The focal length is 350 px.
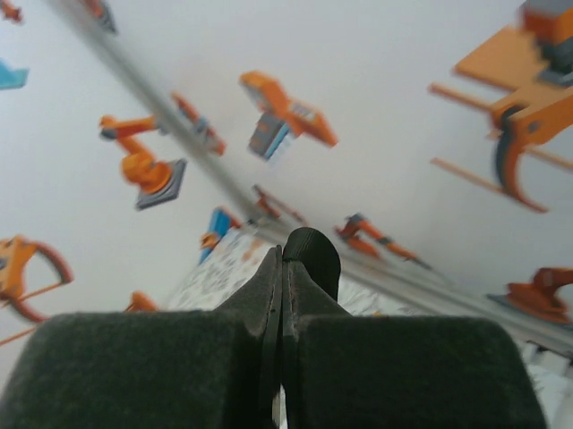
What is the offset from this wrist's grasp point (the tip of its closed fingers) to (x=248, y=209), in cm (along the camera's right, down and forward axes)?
(-9.9, -2.8, 74.2)

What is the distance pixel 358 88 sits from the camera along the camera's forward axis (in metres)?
0.326

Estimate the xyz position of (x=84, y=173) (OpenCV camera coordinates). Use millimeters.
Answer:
(-396, -76, 679)

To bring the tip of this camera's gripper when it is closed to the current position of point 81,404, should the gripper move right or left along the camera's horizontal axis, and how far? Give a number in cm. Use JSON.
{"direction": "left", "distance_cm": 1.6}

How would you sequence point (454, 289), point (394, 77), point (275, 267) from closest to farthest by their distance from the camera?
point (275, 267) → point (394, 77) → point (454, 289)

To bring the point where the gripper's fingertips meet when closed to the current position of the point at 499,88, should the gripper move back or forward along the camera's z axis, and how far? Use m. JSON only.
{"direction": "forward", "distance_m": 0.088}

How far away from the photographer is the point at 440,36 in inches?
9.26

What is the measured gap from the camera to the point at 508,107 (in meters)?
0.244

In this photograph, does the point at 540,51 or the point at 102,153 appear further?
the point at 102,153

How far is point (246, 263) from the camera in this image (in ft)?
2.505

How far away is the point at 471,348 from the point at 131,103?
781mm

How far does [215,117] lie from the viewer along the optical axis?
60.8 centimetres

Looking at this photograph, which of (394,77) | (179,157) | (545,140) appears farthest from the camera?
(179,157)

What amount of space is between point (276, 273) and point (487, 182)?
0.273 metres

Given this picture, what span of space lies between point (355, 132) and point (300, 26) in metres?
0.123

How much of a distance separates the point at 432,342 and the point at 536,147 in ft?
0.929

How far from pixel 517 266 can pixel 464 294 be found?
130 millimetres

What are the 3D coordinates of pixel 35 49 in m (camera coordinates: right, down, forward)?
(-0.432, -0.280, 0.595)

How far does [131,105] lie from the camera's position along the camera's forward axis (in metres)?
0.701

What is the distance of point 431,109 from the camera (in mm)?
289

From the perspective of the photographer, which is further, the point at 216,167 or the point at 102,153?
the point at 216,167

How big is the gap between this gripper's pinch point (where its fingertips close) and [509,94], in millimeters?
201

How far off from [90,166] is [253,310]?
71.7 cm

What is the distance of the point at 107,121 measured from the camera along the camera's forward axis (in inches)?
26.92

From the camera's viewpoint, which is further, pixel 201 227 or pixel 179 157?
pixel 201 227

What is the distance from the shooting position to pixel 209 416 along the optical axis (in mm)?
30

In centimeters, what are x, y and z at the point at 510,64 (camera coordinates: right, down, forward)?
(14.0, -9.4, 22.0)
